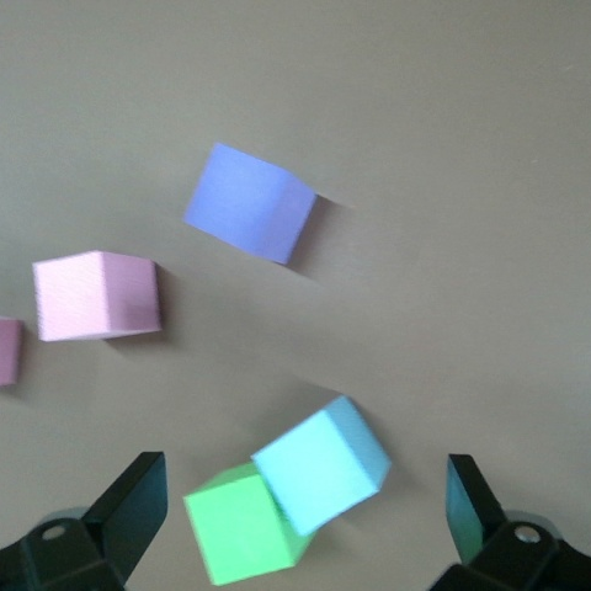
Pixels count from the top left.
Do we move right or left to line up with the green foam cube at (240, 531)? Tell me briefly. Should be left.
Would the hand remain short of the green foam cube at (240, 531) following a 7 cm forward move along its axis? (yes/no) Yes
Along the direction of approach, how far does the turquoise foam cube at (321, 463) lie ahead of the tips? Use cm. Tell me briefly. Looks like 13.3 cm.
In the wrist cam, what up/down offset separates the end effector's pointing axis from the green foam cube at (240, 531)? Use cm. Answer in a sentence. Go 10.3 cm down.
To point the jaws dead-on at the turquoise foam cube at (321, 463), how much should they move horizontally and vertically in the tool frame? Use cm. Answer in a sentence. Aligning the claw with the turquoise foam cube at (321, 463) in the gripper frame takes 0.1 cm to the right and 5.2 cm down.
